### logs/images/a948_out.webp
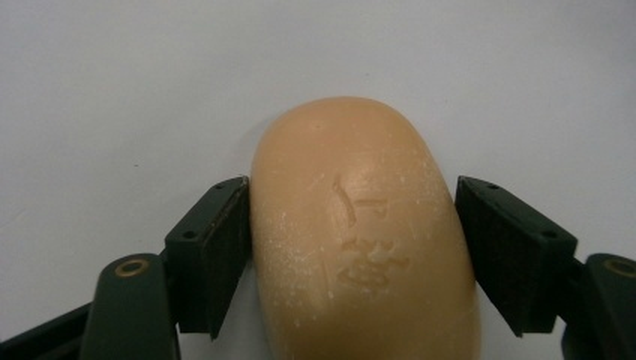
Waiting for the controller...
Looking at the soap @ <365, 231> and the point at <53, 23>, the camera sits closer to the soap @ <365, 231>.
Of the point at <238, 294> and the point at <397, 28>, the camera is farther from the point at <397, 28>.
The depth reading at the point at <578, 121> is 122 millimeters.
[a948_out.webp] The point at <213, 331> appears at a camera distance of 68 millimeters.
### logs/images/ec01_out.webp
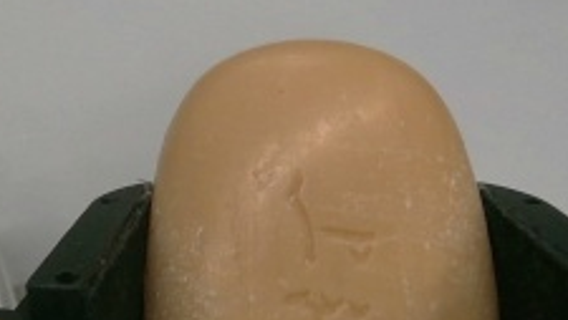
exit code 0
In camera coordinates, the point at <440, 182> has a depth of 84 millimeters.
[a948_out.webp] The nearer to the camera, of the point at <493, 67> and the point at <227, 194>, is the point at <227, 194>.
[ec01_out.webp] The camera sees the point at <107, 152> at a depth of 236 millimeters.
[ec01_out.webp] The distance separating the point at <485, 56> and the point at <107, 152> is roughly 191 millimeters.
